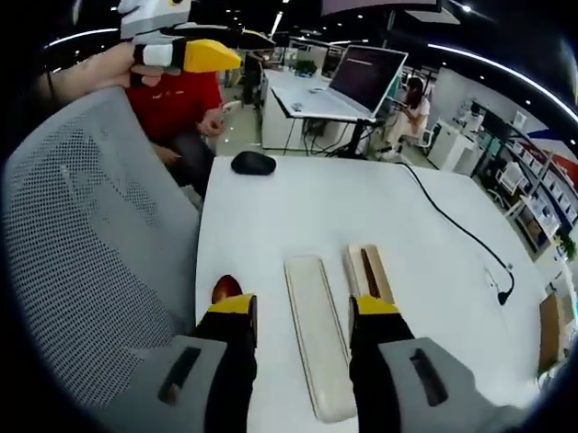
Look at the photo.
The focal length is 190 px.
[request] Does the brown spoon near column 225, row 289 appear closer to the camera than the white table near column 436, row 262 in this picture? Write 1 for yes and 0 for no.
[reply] 1
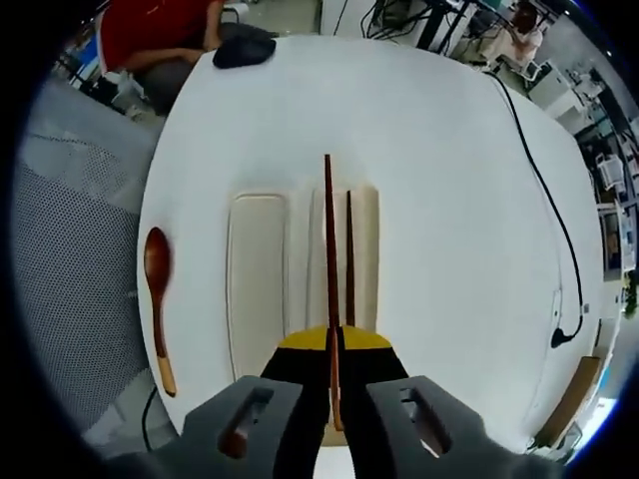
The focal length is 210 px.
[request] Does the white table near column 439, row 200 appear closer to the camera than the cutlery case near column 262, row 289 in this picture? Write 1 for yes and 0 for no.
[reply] 0
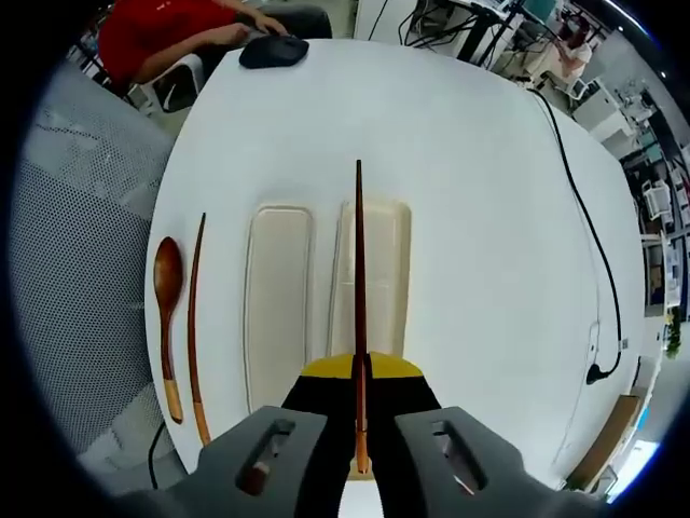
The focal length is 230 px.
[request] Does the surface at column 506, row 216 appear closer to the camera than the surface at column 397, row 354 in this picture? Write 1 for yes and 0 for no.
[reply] 0
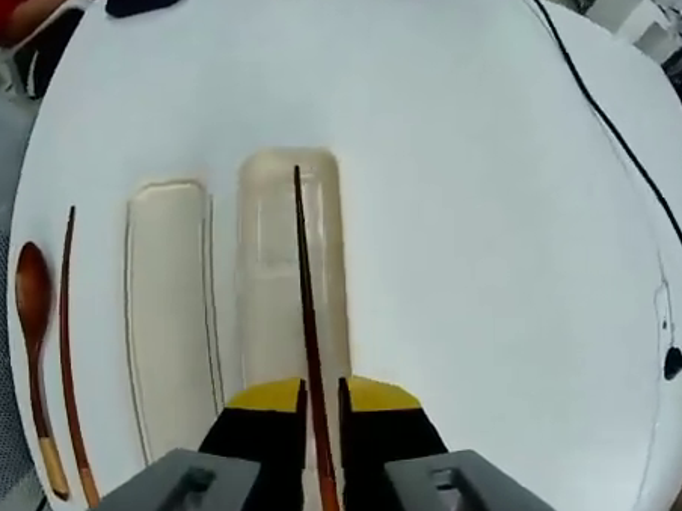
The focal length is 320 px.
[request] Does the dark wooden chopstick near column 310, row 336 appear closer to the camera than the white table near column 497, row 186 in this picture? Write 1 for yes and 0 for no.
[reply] 1
